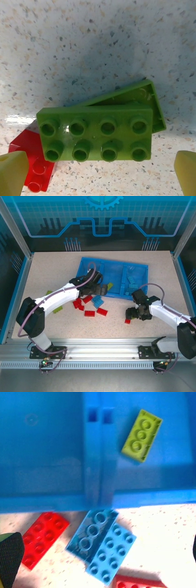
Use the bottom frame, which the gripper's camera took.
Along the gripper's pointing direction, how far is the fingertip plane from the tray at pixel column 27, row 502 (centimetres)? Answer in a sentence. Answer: To be level with the tray at pixel column 27, row 502, the gripper must still advance 6.6 centimetres.
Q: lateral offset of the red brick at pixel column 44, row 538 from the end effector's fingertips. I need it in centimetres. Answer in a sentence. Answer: Lining my fingers up with the red brick at pixel column 44, row 538 takes a sideways move of 7.0 centimetres left.
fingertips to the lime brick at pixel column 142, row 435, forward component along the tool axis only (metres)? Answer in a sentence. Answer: The approach depth from the fingertips to the lime brick at pixel column 142, row 435 is about 0.166 metres.
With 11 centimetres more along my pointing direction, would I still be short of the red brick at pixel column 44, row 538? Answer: nope
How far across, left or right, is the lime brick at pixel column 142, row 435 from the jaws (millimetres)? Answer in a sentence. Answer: The left/right gap between the gripper fingers and the lime brick at pixel column 142, row 435 measures 43 millimetres right.
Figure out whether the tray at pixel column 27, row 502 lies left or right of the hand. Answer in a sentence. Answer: With the gripper as reference, the tray at pixel column 27, row 502 sits to the left.
